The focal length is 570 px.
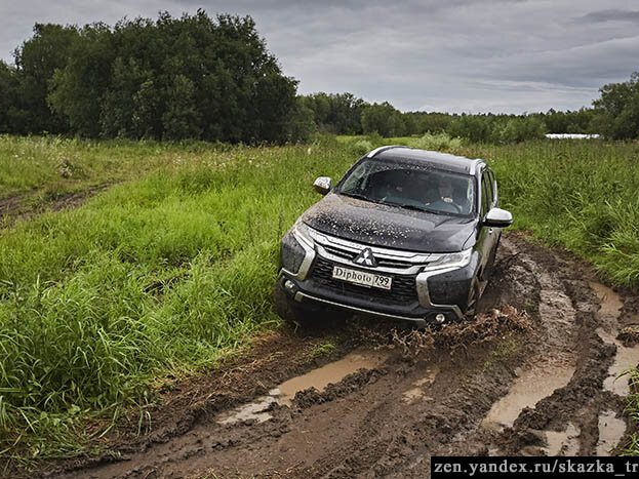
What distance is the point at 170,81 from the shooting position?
39.4 metres

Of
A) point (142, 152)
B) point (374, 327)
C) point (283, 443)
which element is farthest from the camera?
point (142, 152)

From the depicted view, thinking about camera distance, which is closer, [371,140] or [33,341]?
[33,341]

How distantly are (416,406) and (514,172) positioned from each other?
12.2 meters

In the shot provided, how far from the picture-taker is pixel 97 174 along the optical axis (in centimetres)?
1689

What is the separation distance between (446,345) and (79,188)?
1183cm

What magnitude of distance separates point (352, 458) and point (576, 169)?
11.3m

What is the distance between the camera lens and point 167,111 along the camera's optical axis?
38941mm

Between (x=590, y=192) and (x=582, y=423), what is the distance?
8351 mm

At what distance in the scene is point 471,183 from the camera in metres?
6.74

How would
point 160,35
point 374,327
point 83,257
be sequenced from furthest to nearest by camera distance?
point 160,35, point 83,257, point 374,327

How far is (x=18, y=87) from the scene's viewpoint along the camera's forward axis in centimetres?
5349

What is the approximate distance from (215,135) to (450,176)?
1441 inches

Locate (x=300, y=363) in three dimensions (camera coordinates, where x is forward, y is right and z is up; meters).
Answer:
(5.15, -0.18, -1.13)

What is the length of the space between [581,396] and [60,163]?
1532 cm

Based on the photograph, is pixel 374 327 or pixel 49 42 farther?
pixel 49 42

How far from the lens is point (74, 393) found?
4.17m

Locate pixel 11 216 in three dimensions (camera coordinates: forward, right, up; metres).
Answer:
(10.33, -5.60, 0.41)

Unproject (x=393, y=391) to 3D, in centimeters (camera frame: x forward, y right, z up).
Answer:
(472, 61, -126)

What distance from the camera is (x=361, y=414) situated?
4.29 meters

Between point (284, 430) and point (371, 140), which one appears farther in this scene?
point (371, 140)

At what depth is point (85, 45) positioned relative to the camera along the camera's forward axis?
132ft

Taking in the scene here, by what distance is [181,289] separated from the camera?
593 centimetres
